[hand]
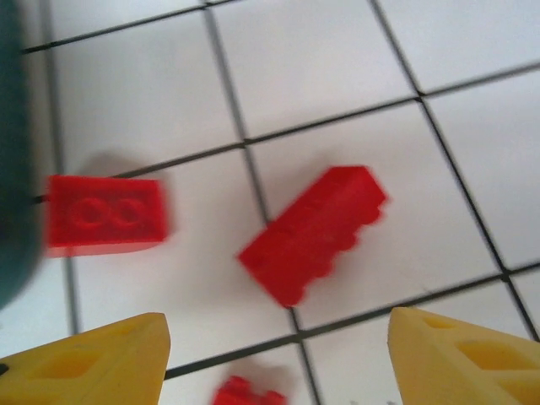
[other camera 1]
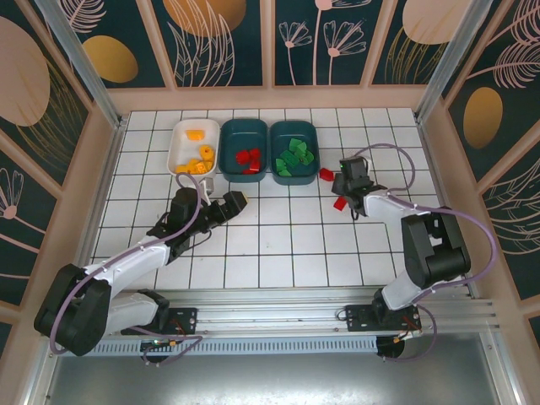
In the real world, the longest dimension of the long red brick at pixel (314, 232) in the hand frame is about 6 cm.
